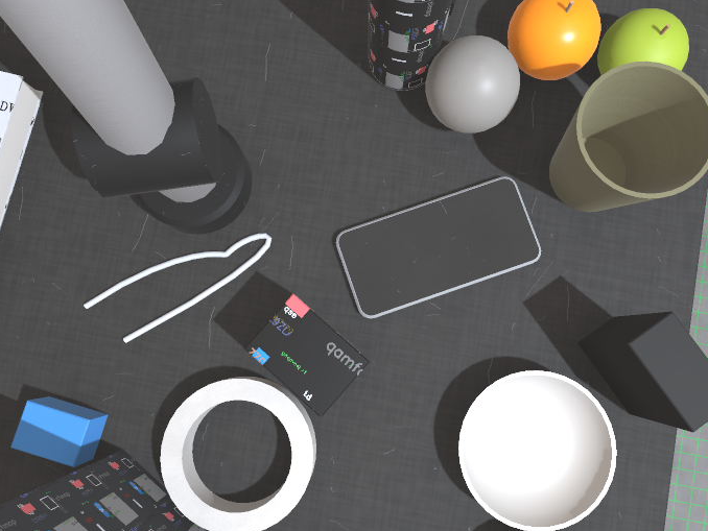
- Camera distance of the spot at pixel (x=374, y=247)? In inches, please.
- 17.0 inches.
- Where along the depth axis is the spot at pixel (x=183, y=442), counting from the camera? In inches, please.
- 15.8 inches.
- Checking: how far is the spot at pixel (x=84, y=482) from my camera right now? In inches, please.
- 13.8 inches.
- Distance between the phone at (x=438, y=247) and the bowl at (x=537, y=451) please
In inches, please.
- 6.5 inches.
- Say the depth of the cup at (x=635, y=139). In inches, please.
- 16.5 inches.
